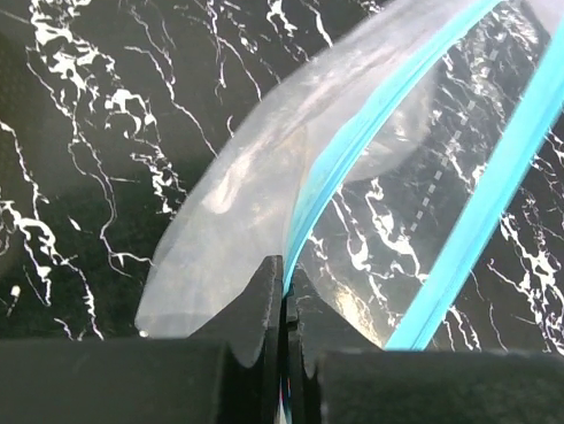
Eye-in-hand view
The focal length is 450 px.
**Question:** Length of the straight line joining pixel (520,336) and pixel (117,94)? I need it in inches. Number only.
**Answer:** 16.8

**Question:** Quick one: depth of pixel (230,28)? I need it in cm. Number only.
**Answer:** 44.3

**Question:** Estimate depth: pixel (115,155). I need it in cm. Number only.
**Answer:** 36.1

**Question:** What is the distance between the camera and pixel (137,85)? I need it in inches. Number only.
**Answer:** 15.3

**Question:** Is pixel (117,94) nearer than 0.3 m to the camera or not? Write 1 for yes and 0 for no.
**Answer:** 0

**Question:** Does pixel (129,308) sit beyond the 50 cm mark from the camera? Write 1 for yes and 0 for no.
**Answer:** 0

